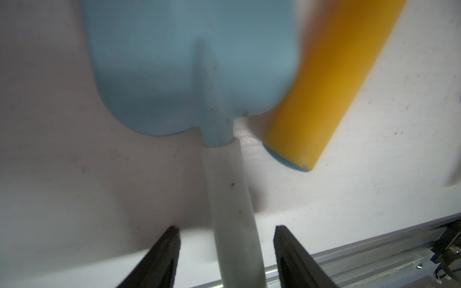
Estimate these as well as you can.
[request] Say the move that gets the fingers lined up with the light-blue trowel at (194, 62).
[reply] Adjust 1.3 cm to the left and 8.5 cm up.
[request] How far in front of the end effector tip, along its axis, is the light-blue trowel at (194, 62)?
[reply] About 0.7 cm along the axis.
